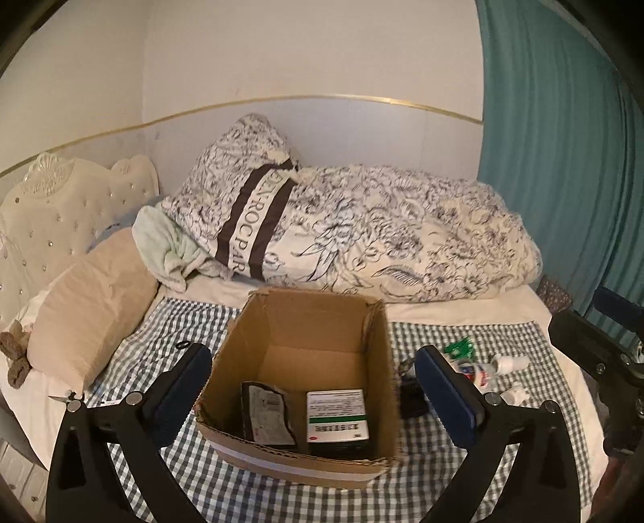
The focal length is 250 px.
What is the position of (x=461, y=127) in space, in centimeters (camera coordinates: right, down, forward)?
(75.4, -75.0, 92.0)

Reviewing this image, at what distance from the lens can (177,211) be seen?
0.63 metres

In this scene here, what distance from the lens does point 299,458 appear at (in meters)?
0.19

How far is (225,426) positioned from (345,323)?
0.885 ft

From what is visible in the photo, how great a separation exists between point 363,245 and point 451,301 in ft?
1.00

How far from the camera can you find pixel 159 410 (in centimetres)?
6.1

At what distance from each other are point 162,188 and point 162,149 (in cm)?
27.5

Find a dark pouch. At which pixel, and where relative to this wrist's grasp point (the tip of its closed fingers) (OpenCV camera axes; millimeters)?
(266,414), offset (-69, 176, 200)

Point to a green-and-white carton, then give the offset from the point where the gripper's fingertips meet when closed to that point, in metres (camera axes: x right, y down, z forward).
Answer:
[337,412], offset (0.033, 0.143, 0.156)

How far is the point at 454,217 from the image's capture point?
0.71 metres

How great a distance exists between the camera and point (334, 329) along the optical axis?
1.488ft

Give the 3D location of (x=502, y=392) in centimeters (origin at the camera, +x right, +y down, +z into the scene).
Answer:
(39.4, 24.2, 36.0)

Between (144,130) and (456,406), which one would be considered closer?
(456,406)

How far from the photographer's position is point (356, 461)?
0.19m

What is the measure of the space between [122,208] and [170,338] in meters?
1.10

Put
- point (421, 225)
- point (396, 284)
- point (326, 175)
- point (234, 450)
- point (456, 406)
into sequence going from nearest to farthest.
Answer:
point (456, 406) < point (234, 450) < point (396, 284) < point (421, 225) < point (326, 175)

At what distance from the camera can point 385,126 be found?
3.337 ft

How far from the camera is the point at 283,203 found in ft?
1.97

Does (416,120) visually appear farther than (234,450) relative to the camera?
Yes

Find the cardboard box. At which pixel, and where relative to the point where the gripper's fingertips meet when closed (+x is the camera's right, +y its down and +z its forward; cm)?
(282, 330), offset (-5.8, 7.1, 34.6)
